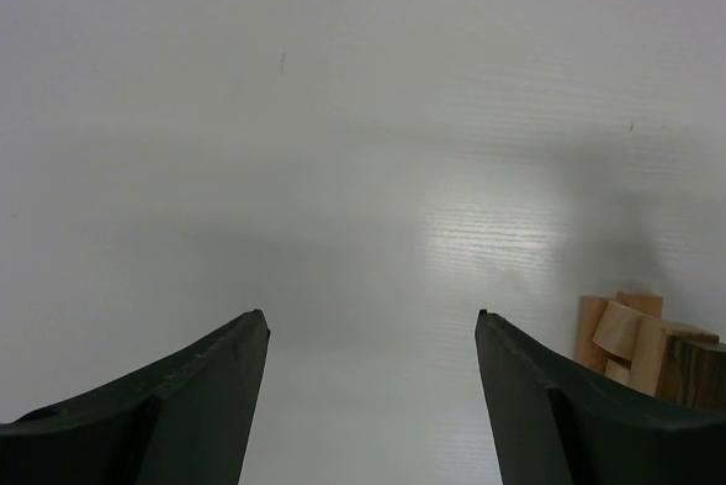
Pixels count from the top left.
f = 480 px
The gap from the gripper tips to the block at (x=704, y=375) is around 187 mm.
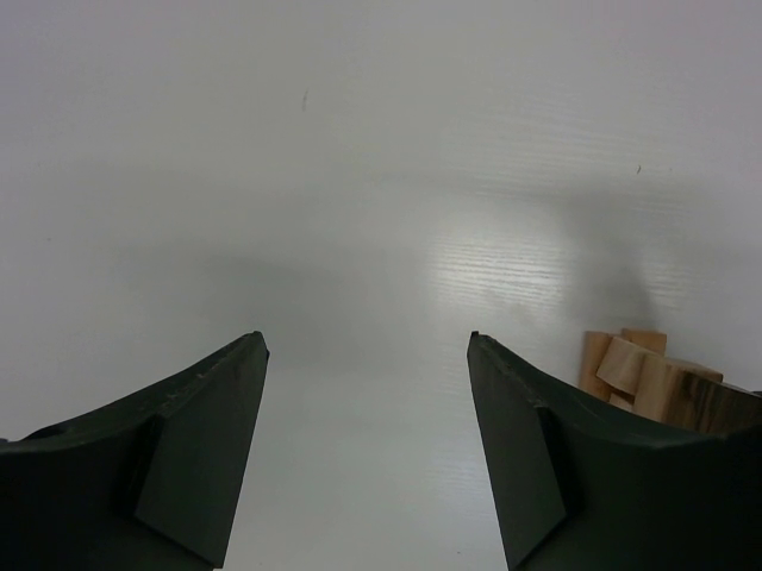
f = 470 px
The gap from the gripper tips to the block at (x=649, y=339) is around 252 mm.
